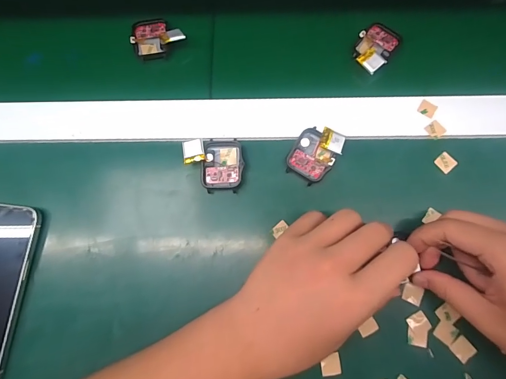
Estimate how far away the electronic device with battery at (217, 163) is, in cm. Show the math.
Endpoints: (183, 162), (244, 162)
Real size ≈ 5.5 cm
Apparent size = 244 - 183 = 61 px
Focal length ≈ 330 px
Depth = focal length * real size / apparent size = 330 * 5.5 / 61 = 29.8 cm
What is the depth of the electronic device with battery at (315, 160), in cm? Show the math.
Endpoints: (341, 134), (308, 185)
Real size ≈ 5.4 cm
Apparent size = sqrt((341 - 308)^2 + (185 - 134)^2) = 61 px
Depth = focal length * real size / apparent size = 330 * 5.4 / 61 = 29.2 cm
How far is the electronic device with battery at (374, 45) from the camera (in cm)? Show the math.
Endpoints: (388, 27), (362, 66)
Real size ≈ 4.6 cm
Apparent size = sqrt((388 - 362)^2 + (66 - 27)^2) = 47 px
Depth = focal length * real size / apparent size = 330 * 4.6 / 47 = 32.3 cm
